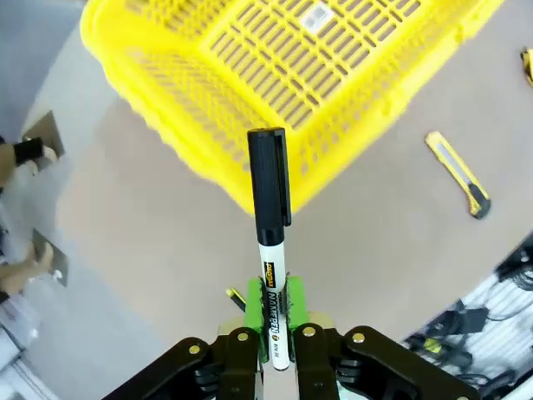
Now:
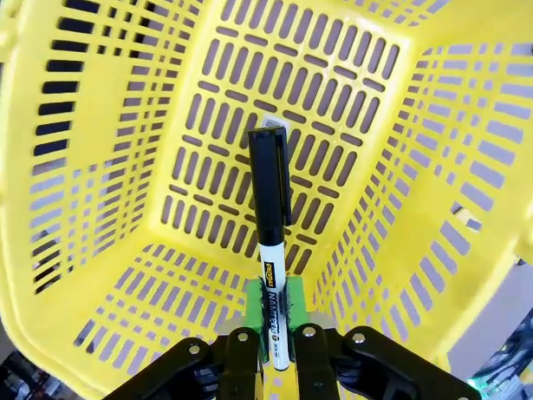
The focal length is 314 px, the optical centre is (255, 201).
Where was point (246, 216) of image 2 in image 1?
[276, 64]
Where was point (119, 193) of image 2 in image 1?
out of view
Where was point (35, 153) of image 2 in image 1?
out of view
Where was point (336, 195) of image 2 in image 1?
[346, 73]
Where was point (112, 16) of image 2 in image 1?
out of view
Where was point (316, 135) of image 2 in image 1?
[347, 29]
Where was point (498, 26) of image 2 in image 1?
out of view
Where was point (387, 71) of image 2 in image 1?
[408, 12]
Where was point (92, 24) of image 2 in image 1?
out of view
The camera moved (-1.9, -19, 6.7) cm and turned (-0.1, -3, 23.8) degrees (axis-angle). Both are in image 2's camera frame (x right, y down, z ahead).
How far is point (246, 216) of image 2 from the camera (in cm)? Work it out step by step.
Match in image 1: (276, 64)
Lens distortion: too large to triangulate
Depth by eye: about 30.9 cm
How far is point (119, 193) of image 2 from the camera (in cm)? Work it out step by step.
Match in image 1: out of view, so can't triangulate
Depth by eye: about 25.0 cm
